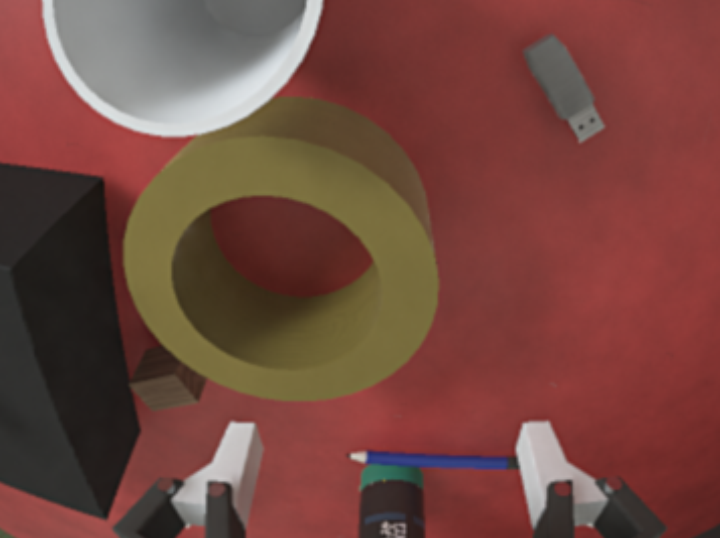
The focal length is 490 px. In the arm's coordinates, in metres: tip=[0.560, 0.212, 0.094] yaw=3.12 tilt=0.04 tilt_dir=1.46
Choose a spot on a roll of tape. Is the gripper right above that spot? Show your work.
Roll of tape: at (263, 321)
Going straight down, the gripper lands at: (390, 336)
Gap right in the picture ≈ -0.055 m
Gap up in the picture ≈ -0.015 m, ignoring height (the point only appears above the landing spot because of the viewpoint)
Picture right, in the arm's axes = (cos(yaw), sin(yaw)) = (cos(3.12), sin(3.12)) = (-1.000, 0.022)
Picture up, in the arm's axes = (-sin(yaw), cos(yaw)) = (-0.022, -1.000)
Move = gap right × picture right + gap up × picture up = -0.055 × (-1.000, 0.022) + (-0.015) × (-0.022, -1.000) = (0.055, 0.014) m
Target = tip + move = (0.560, 0.212) + (0.055, 0.014) = (0.615, 0.226) m
Distance to move = √(0.055² + 0.014²) = 0.057 m
Lined up (within 0.02 m)? 0.057 ≥ 0.02, so no
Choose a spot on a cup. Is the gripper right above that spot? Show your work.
Cup: at (180, 23)
Going straight down, the gripper lands at: (390, 336)
Gap right in the picture ≈ -0.065 m
Gap up in the picture ≈ 0.112 m
Picture right, in the arm's axes = (cos(yaw), sin(yaw)) = (cos(3.12), sin(3.12)) = (-1.000, 0.022)
Picture up, in the arm's axes = (-sin(yaw), cos(yaw)) = (-0.022, -1.000)
Move = gap right × picture right + gap up × picture up = -0.065 × (-1.000, 0.022) + 0.112 × (-0.022, -1.000) = (0.063, -0.113) m
Target = tip + move = (0.560, 0.212) + (0.063, -0.113) = (0.623, 0.099) m
Distance to move = √(0.063² + (-0.113)²) = 0.129 m
Lined up (within 0.02 m)? 0.129 ≥ 0.02, so no
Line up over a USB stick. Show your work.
USB stick: at (563, 85)
Going straight down, the gripper lands at: (390, 336)
Gap right in the picture ≈ 0.064 m
Gap up in the picture ≈ 0.083 m
Picture right, in the arm's axes = (cos(yaw), sin(yaw)) = (cos(3.12), sin(3.12)) = (-1.000, 0.022)
Picture up, in the arm's axes = (-sin(yaw), cos(yaw)) = (-0.022, -1.000)
Move = gap right × picture right + gap up × picture up = 0.064 × (-1.000, 0.022) + 0.083 × (-0.022, -1.000) = (-0.066, -0.082) m
Target = tip + move = (0.560, 0.212) + (-0.066, -0.082) = (0.494, 0.130) m
Distance to move = √((-0.066)² + (-0.082)²) = 0.105 m
Lined up already (within 0.02 m)? 0.105 ≥ 0.02, so no
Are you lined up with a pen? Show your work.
Pen: at (436, 460)
Going straight down, the gripper lands at: (390, 336)
Gap right in the picture ≈ 0.030 m
Gap up in the picture ≈ -0.145 m
Picture right, in the arm's axes = (cos(yaw), sin(yaw)) = (cos(3.12), sin(3.12)) = (-1.000, 0.022)
Picture up, in the arm's axes = (-sin(yaw), cos(yaw)) = (-0.022, -1.000)
Move = gap right × picture right + gap up × picture up = 0.030 × (-1.000, 0.022) + (-0.145) × (-0.022, -1.000) = (-0.027, 0.146) m
Target = tip + move = (0.560, 0.212) + (-0.027, 0.146) = (0.533, 0.358) m
Distance to move = √((-0.027)² + 0.146²) = 0.148 m
Lined up (within 0.02 m)? 0.148 ≥ 0.02, so no
